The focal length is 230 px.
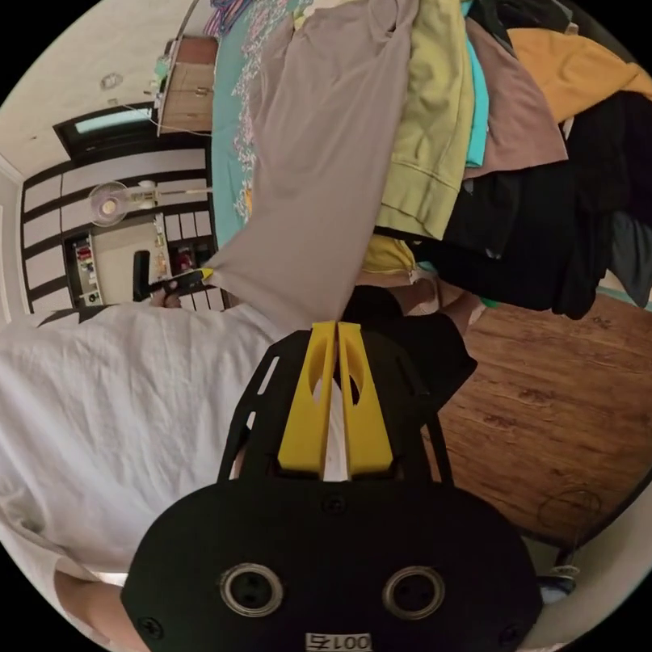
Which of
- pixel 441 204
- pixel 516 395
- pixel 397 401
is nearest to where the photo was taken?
pixel 397 401

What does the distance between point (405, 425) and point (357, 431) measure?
0.016 meters

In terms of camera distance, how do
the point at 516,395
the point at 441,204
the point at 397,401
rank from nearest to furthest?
1. the point at 397,401
2. the point at 441,204
3. the point at 516,395

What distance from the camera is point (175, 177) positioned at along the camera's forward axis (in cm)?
243.2

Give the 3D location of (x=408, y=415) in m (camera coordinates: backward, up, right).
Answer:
(-0.070, -0.030, 0.028)

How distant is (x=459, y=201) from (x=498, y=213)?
0.059 meters

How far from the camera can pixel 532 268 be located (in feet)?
0.824

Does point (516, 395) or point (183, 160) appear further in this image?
point (183, 160)

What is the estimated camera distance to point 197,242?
9.751 ft

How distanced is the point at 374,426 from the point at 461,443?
1.526 m

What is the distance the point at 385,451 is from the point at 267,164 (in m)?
0.566

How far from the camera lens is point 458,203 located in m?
0.268

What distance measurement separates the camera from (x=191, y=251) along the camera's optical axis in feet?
9.784

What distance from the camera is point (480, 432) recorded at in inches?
41.41

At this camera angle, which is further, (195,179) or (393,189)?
(195,179)

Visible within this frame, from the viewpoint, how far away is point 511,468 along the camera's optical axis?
2.987 ft

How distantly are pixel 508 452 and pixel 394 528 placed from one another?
1513mm

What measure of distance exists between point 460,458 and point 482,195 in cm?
153.8

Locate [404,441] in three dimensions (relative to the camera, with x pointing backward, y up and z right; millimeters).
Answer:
(-62, -36, 24)

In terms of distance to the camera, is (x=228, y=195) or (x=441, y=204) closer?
(x=441, y=204)

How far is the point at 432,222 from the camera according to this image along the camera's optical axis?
0.286 meters

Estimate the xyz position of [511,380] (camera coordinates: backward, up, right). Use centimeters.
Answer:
(-87.2, -26.2, 90.2)

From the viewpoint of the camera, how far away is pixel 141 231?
2589mm
